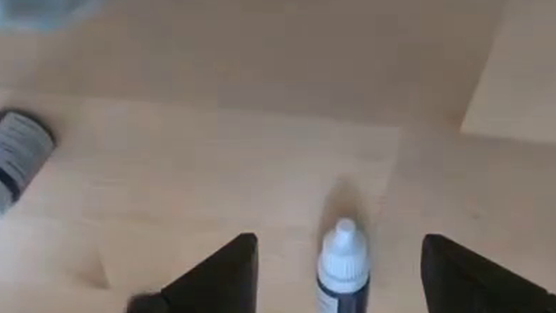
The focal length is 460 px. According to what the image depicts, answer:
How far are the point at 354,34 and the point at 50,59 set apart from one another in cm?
8.0

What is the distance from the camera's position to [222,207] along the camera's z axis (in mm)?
156

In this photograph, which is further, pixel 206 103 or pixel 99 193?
pixel 99 193

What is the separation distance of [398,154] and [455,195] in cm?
2.6

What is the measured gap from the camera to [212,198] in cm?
15.3

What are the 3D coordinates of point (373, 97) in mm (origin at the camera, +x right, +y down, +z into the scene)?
(26, -16, 124)

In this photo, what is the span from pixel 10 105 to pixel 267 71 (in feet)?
0.25

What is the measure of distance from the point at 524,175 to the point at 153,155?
0.12 meters

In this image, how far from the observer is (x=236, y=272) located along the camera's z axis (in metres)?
0.08

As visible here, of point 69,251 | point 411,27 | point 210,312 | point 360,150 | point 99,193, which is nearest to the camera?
point 210,312

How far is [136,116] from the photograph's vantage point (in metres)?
0.14

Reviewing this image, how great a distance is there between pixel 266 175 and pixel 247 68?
0.122 ft

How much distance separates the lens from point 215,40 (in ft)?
0.39

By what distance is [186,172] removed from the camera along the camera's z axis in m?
0.15

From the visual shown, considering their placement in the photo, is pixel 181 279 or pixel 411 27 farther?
pixel 411 27

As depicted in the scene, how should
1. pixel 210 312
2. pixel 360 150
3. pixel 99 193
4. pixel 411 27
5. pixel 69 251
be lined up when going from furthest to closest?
pixel 69 251, pixel 99 193, pixel 360 150, pixel 411 27, pixel 210 312

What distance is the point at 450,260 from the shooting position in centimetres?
9.0

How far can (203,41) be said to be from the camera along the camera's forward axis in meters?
0.12

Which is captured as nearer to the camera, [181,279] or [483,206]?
[181,279]

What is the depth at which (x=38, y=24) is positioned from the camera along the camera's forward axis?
0.246 ft

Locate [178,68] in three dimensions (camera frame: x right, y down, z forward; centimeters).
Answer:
(-2.6, -2.3, 12.4)

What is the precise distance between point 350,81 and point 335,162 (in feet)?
0.09

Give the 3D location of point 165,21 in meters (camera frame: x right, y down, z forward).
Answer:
(-0.027, -0.033, 0.116)
